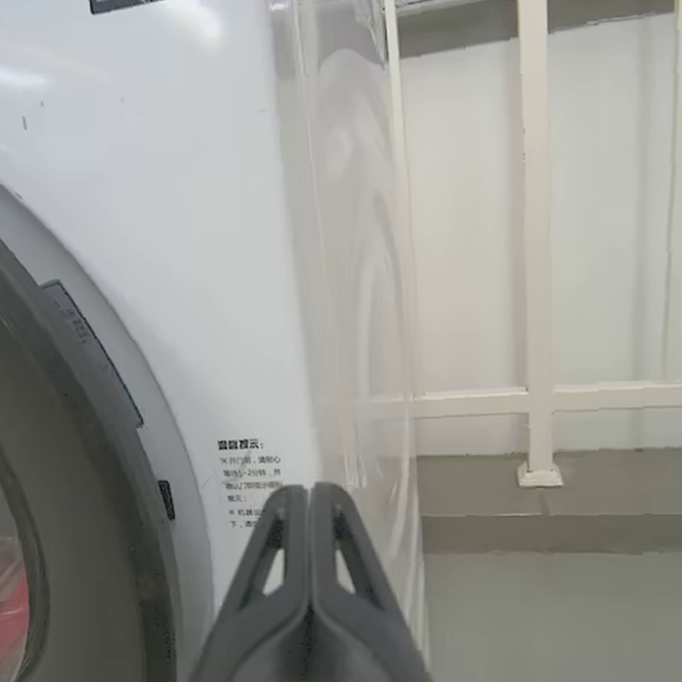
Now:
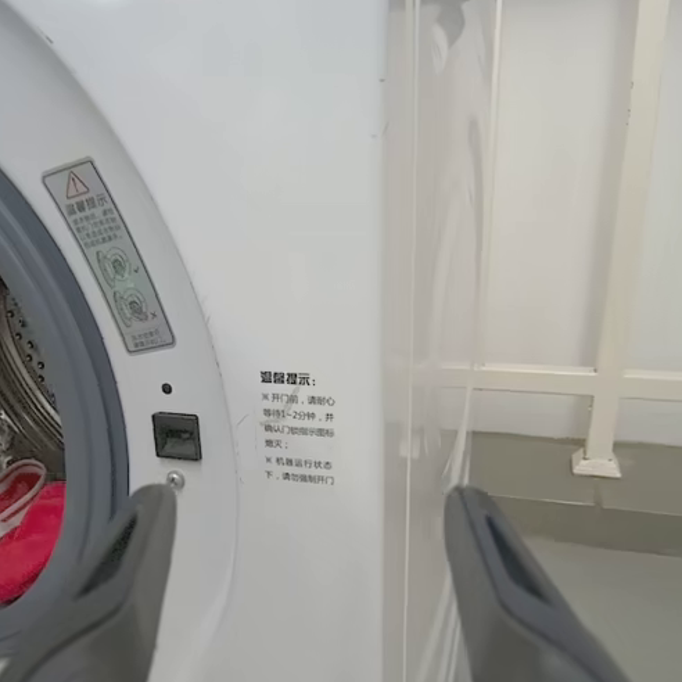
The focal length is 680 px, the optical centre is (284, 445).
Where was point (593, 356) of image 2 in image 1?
[523, 377]
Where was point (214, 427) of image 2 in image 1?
[183, 490]
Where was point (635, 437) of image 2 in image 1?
[573, 446]
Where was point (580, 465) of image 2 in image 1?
[524, 477]
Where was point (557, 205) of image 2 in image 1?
[474, 242]
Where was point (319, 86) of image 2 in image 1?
[240, 216]
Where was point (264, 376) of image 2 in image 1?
[221, 444]
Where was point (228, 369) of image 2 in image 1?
[190, 441]
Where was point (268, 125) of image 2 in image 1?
[203, 248]
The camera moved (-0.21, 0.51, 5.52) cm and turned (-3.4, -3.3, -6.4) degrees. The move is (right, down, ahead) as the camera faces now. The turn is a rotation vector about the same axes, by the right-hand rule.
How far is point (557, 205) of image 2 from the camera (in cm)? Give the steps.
Match in image 1: (474, 242)
Lens distortion: small
Corrected for the turn = (474, 242) rotated by (3.4, 3.3, 6.4) degrees = (546, 219)
Parallax in y = 219 − 205 = 14 px
Pixels from centre = 219 − 445 = -226 px
Depth = (focal length × move down − pixels from centre × move ahead) ÷ parallax = (680 × 0.51 − (-226) × 5.52) ÷ 14 = (346.8 − (-1247.52)) ÷ 14 = 1594.32 ÷ 14 = 113.9 cm
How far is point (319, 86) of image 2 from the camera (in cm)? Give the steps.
Match in image 1: (240, 216)
Lens distortion: small
Corrected for the turn = (240, 216) rotated by (3.4, 3.3, 6.4) degrees = (307, 169)
Parallax in y = 169 − 86 = 83 px
Pixels from centre = 169 − 445 = -276 px
Depth = (focal length × move down − pixels from centre × move ahead) ÷ parallax = (680 × 0.51 − (-276) × 5.52) ÷ 83 = (346.8 − (-1523.52)) ÷ 83 = 1870.32 ÷ 83 = 22.5 cm
